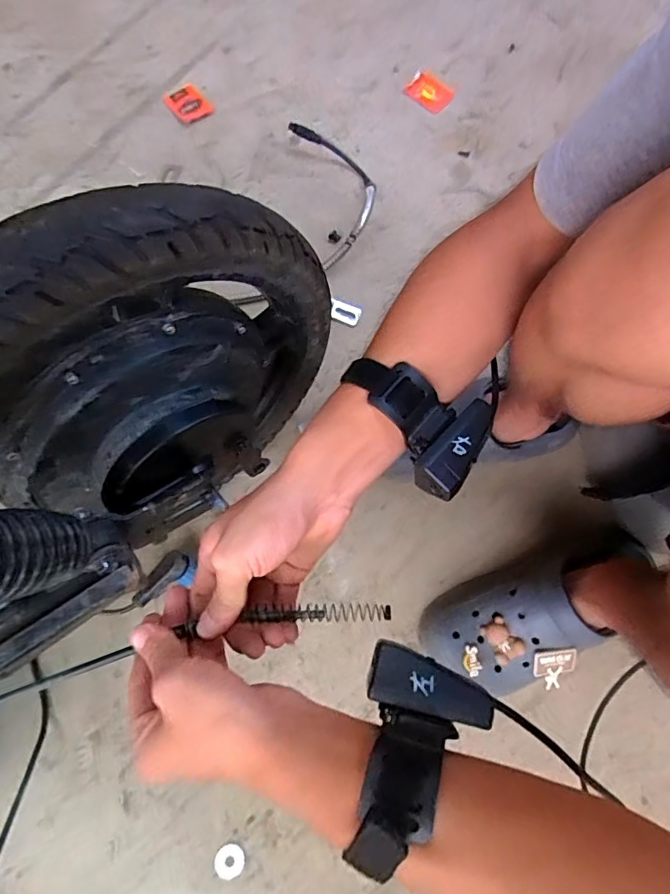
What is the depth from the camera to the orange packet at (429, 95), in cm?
79.5
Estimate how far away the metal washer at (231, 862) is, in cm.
51.1
